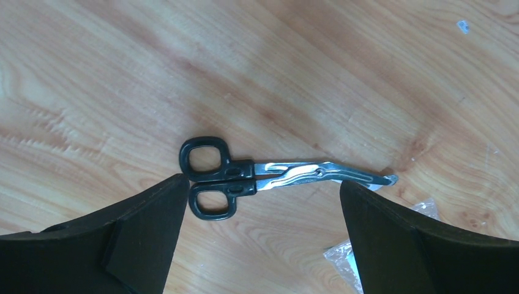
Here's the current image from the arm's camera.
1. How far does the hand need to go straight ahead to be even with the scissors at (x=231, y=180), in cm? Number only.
1.6
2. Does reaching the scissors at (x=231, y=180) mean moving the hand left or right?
left
